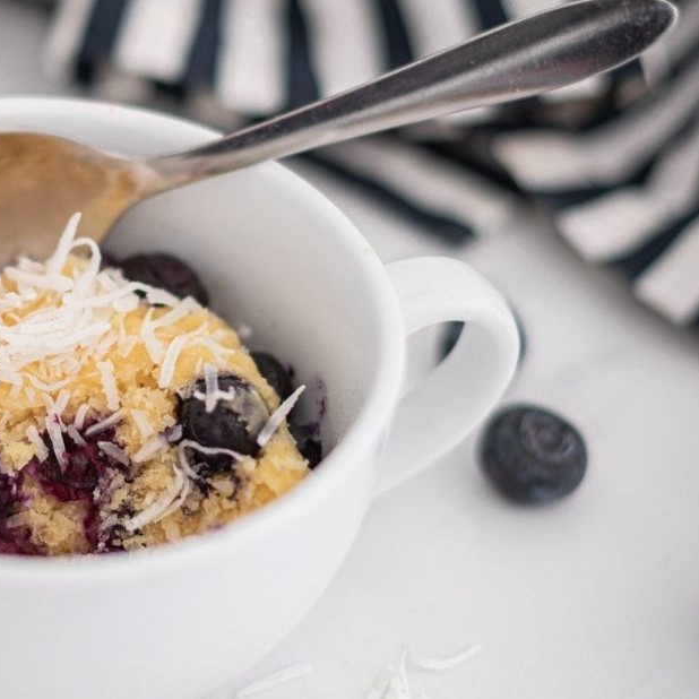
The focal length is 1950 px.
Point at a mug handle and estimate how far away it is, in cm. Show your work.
Position in the image: (457, 370)
Edge pixels: (395, 486), (467, 265)
Size in the image = sqrt((467 - 395)^2 + (486 - 265)^2) = 232 px
Real size ≈ 3.4 cm
Distance from the camera = focal length * real size / size in the image = 1950 * 3.4 / 232 = 28.6 cm
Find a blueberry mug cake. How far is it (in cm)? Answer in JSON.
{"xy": [27, 407], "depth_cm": 27.9}
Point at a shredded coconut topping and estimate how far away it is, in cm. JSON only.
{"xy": [31, 329], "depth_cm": 27.9}
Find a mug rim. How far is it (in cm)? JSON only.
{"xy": [10, 563], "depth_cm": 23.6}
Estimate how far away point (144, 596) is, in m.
0.239
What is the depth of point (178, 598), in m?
0.242
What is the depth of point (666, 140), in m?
0.382
